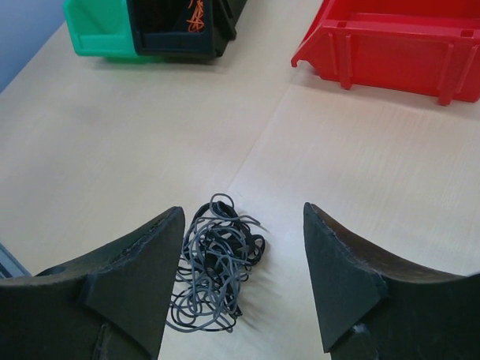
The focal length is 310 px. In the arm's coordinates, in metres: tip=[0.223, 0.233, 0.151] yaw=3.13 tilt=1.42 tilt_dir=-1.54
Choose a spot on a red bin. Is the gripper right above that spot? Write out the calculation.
Red bin: at (410, 52)
Spot straight below the gripper: (298, 273)
Offset right in the image ≈ 0.116 m
Offset up in the image ≈ 0.146 m
Image right, in the arm's axes = (cos(yaw), sin(yaw)) = (cos(3.13), sin(3.13)) = (-1.000, 0.012)
Image up, in the arm's axes = (-sin(yaw), cos(yaw)) = (-0.012, -1.000)
Move = offset right · image right + offset up · image up = 0.116 · (-1.000, 0.012) + 0.146 · (-0.012, -1.000) = (-0.118, -0.145) m
Target = tip + move = (0.223, 0.233) + (-0.118, -0.145) = (0.105, 0.088) m
Distance to move = √((-0.118)² + (-0.145)²) = 0.187 m
Lined up (within 0.02 m)? 0.187 ≥ 0.02, so no
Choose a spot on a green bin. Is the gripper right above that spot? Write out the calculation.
Green bin: at (98, 20)
Spot straight below the gripper: (298, 273)
Offset right in the image ≈ -0.251 m
Offset up in the image ≈ 0.365 m
Image right, in the arm's axes = (cos(yaw), sin(yaw)) = (cos(3.13), sin(3.13)) = (-1.000, 0.012)
Image up, in the arm's axes = (-sin(yaw), cos(yaw)) = (-0.012, -1.000)
Move = offset right · image right + offset up · image up = -0.251 · (-1.000, 0.012) + 0.365 · (-0.012, -1.000) = (0.247, -0.368) m
Target = tip + move = (0.223, 0.233) + (0.247, -0.368) = (0.470, -0.135) m
Distance to move = √(0.247² + (-0.368)²) = 0.443 m
Lined up (within 0.02 m)? 0.443 ≥ 0.02, so no
